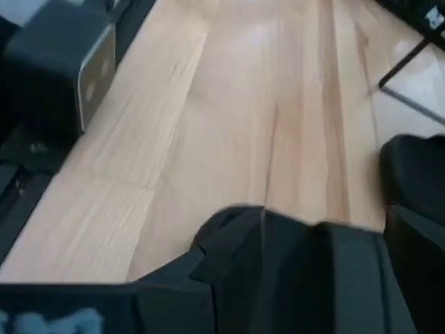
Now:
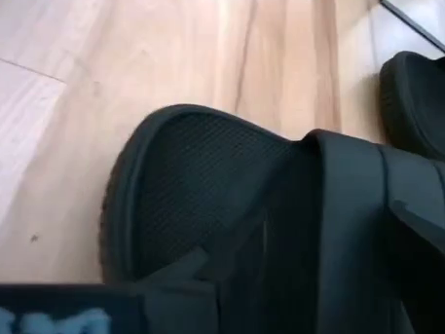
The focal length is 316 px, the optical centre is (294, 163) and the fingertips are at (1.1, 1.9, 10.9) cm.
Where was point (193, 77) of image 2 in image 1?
[234, 175]
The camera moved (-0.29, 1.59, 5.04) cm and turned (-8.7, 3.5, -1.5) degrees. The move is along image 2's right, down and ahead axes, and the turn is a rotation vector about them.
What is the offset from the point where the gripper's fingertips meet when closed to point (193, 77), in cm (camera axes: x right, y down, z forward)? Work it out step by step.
Match in image 1: (234, 175)
Lens distortion: small
Without the rotation = (234, 175) rotated by (8.7, -3.5, 1.5) degrees = (214, 125)
Shift in y = 125 - 77 = 48 px
Pixels from centre = 125 - 163 = -38 px
Depth = (focal length × move down - pixels from centre × move ahead) / shift = (316 × 1.59 - (-38) × 5.04) / 48 = (502.44 - (-191.52)) / 48 = 693.96 / 48 = 14.5 cm
Right of the camera = (x - centre x) × depth / focal length = (193 - 294) × 14.5 / 316 = -4.6 cm
Down from the camera = (y - centre y) × depth / focal length = (77 - 163) × 14.5 / 316 = -3.9 cm
From the fingertips = (right, down, depth) - fingertips = (-4.6, -3.9, 14.5) - (1.1, 1.9, 10.9) = (-5.7, -5.8, 3.6) cm
Between the fingers? no
